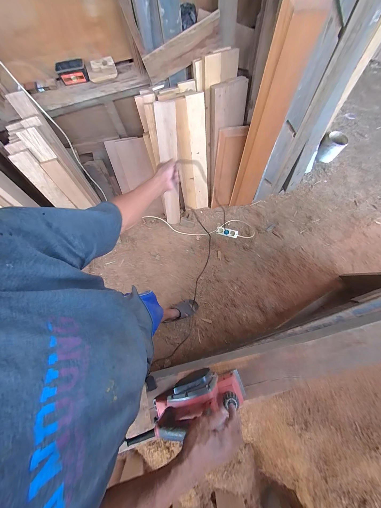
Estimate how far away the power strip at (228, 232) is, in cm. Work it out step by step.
Edge pixels: (216, 229), (238, 235)
Actual size ≈ 16.9 cm
Size in the image = √((238 - 216)² + (235 - 229)²) = 23 px
Focal length ≈ 170 px
Depth = focal length · actual size / size in the image = 170 · 16.9 / 23 = 124.9 cm
